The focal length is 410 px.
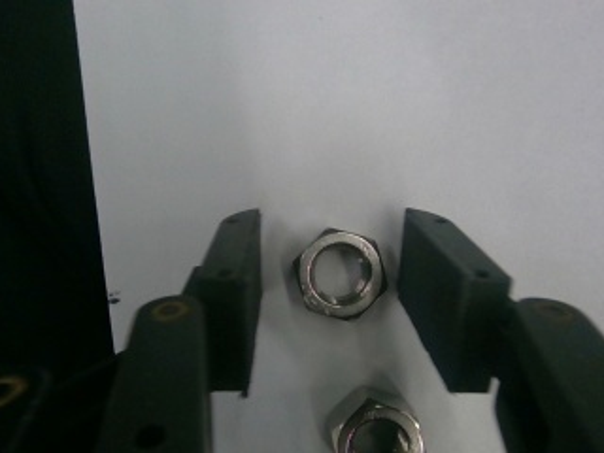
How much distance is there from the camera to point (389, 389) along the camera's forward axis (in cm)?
11.0

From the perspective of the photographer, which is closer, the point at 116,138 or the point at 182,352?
the point at 182,352

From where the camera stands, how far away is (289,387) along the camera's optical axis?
0.360 feet

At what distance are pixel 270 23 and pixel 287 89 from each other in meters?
0.02

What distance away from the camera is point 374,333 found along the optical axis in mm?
111

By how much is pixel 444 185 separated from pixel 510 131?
0.95 inches

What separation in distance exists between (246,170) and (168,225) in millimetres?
26

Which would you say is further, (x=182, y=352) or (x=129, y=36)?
(x=129, y=36)

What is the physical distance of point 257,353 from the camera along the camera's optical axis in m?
0.11

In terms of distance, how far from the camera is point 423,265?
8.2cm

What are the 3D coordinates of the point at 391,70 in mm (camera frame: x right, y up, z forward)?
(25, 44, 115)

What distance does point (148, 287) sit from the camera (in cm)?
11.2

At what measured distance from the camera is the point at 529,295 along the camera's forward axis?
11.1 cm

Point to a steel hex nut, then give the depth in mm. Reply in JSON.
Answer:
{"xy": [340, 274], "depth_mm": 111}

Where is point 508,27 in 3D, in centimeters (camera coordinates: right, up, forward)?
(5.8, 5.6, 11.6)

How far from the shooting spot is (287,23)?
4.55 inches

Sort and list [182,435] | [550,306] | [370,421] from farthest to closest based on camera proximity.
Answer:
[370,421], [550,306], [182,435]
